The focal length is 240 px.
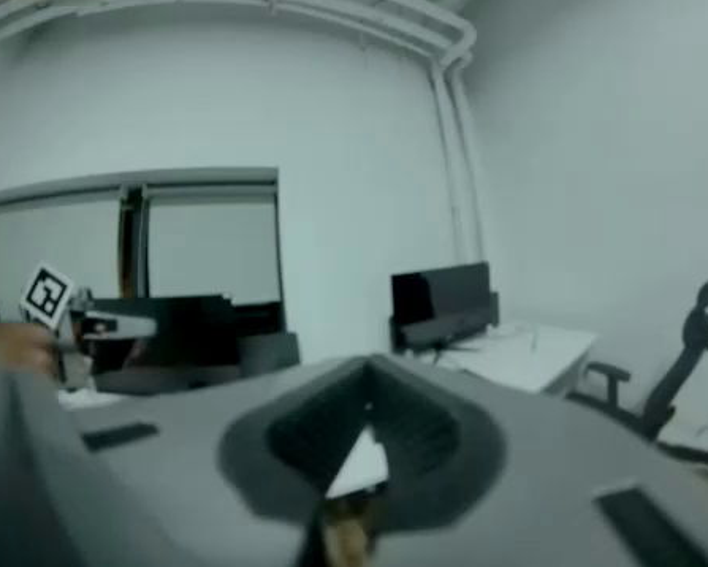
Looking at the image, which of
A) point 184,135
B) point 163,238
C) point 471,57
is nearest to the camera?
point 184,135

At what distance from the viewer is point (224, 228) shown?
1.166 metres

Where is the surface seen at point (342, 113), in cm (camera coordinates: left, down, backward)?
(7.5, -98.2, -117.0)

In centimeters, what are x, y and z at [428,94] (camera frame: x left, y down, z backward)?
(-55.4, -140.1, -139.0)

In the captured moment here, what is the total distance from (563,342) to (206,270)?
1903 millimetres

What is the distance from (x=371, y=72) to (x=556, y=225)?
62.04 inches

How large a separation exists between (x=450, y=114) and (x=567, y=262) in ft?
4.173

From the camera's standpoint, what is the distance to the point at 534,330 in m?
1.255

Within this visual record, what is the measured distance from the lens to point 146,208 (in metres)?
0.995

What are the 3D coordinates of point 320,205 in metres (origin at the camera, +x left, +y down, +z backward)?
(0.171, -0.392, -1.154)

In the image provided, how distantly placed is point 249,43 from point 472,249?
1933 mm

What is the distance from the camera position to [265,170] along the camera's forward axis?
3.501ft

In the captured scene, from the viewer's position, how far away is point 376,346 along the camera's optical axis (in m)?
1.291

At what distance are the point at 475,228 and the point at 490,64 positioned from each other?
52.86 inches

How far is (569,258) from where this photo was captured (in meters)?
1.106

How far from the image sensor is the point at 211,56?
87.9cm

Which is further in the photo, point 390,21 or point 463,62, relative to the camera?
point 463,62

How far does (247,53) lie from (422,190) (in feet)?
4.521

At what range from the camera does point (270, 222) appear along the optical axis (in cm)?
124.9

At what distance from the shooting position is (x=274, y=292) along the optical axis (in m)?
1.271

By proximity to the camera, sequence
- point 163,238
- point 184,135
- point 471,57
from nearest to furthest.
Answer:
point 184,135, point 163,238, point 471,57

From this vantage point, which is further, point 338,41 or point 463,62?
point 463,62

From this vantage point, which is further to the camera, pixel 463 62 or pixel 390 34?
pixel 463 62
